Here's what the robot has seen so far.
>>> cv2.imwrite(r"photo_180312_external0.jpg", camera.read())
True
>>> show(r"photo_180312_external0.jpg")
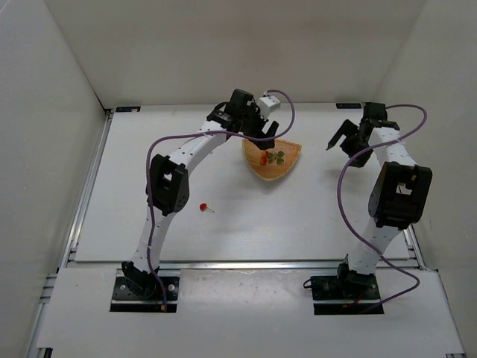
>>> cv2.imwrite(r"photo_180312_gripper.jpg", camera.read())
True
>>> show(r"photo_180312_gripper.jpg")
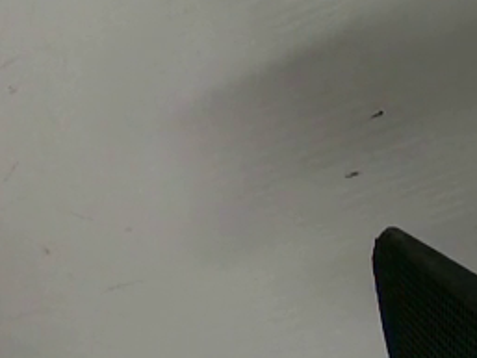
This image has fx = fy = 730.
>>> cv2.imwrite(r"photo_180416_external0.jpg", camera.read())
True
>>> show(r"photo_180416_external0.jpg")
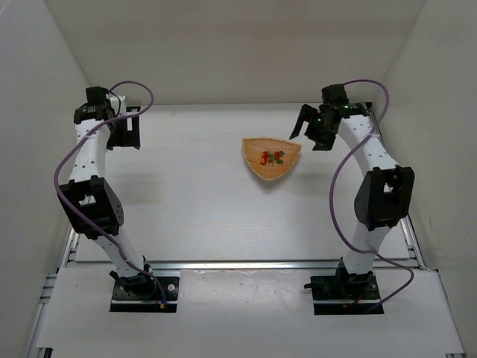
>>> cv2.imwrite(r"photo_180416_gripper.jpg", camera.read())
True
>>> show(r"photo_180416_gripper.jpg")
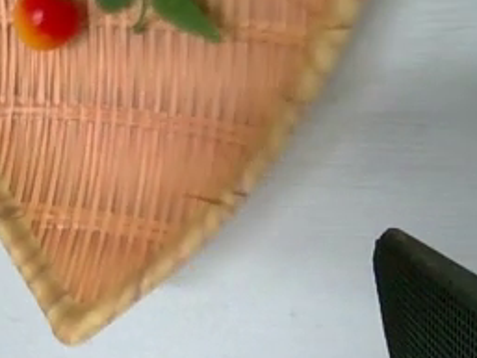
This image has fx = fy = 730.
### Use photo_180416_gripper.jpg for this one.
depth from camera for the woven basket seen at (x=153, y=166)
approximately 11.4 inches

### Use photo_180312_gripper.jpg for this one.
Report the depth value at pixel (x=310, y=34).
approximately 8.2 inches

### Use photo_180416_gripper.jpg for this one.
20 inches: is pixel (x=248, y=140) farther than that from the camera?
no

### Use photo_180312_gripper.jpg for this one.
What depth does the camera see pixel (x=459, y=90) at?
approximately 8.0 inches

